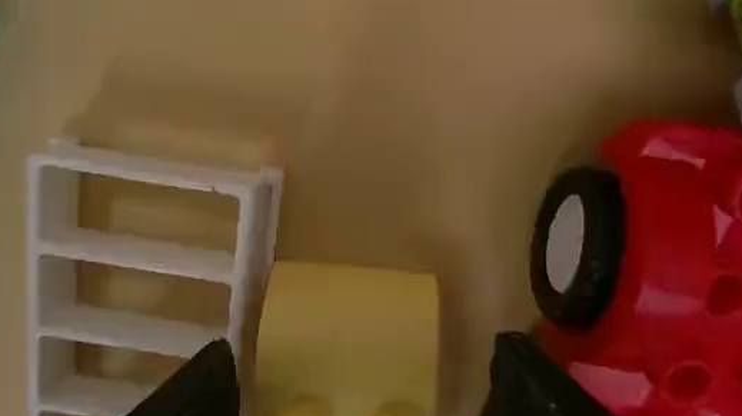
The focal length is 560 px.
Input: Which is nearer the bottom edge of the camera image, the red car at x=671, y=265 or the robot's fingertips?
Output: The robot's fingertips.
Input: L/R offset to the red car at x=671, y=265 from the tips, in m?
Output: 0.045 meters right.
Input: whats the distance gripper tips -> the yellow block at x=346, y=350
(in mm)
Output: 17 millimeters.
